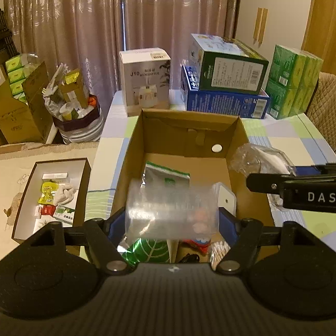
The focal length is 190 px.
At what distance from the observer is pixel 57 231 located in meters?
0.08

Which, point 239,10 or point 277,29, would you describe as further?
point 239,10

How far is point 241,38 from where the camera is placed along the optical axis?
3.496 feet

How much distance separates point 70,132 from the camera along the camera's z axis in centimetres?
99.6

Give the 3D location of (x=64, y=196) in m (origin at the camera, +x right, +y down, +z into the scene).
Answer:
(-0.394, 0.112, 0.655)

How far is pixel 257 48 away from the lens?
2.940ft

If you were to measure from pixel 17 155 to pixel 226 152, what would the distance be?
1.05 m

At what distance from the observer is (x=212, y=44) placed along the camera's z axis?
487 millimetres

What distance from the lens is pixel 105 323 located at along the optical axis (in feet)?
0.12

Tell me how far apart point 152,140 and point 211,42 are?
1.272 feet

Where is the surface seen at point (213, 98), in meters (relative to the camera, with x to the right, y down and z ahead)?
(0.138, -0.209, 0.545)

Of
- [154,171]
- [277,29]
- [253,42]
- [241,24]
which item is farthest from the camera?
[241,24]

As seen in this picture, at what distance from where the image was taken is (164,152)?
468mm

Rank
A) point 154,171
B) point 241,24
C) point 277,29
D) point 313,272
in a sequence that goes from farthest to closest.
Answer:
point 241,24 → point 277,29 → point 154,171 → point 313,272

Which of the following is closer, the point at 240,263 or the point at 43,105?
the point at 240,263

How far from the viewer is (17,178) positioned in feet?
2.41

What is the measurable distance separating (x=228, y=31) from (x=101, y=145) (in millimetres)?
1324

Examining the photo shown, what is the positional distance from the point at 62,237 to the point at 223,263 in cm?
7.1

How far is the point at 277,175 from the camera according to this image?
14.6 centimetres

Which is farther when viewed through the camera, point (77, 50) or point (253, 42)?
point (77, 50)

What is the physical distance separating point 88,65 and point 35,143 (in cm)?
80.5

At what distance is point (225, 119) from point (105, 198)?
30.1 centimetres

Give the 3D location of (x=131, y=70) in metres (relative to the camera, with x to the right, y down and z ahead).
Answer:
(-0.098, -0.260, 0.461)
